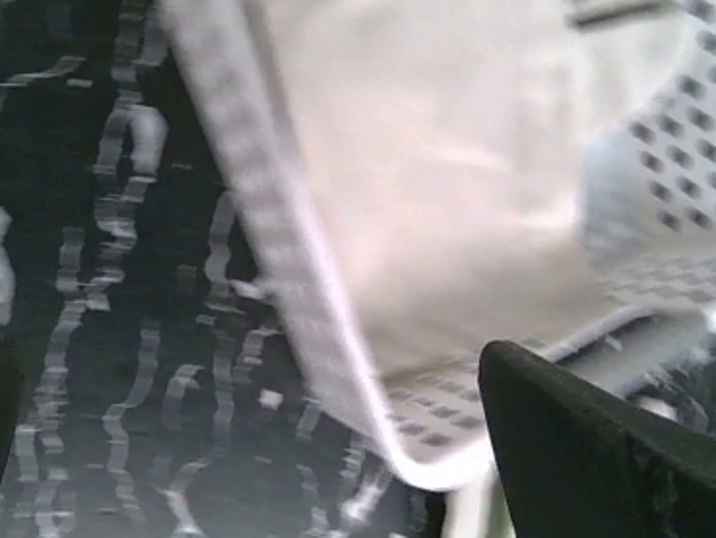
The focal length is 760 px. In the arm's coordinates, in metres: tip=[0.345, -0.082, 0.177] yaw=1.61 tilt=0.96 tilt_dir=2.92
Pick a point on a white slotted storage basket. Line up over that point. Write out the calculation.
White slotted storage basket: pixel (701, 226)
Going straight down, the gripper lands at: (116, 324)
Gap right in the picture ≈ 0.259 m
Gap up in the picture ≈ 0.043 m
Picture right, in the arm's axes = (cos(yaw), sin(yaw)) = (cos(1.61), sin(1.61)) = (-0.039, 0.999)
Picture up, in the arm's axes = (-sin(yaw), cos(yaw)) = (-0.999, -0.039)
Move = gap right * picture right + gap up * picture up = 0.259 * (-0.039, 0.999) + 0.043 * (-0.999, -0.039) = (-0.053, 0.257) m
Target = tip + move = (0.345, -0.082) + (-0.053, 0.257) = (0.292, 0.175) m
Length of the move = sqrt((-0.053)^2 + 0.257^2) = 0.262 m
Lined up before the move (within 0.02 m)? 0.262 >= 0.02, so no
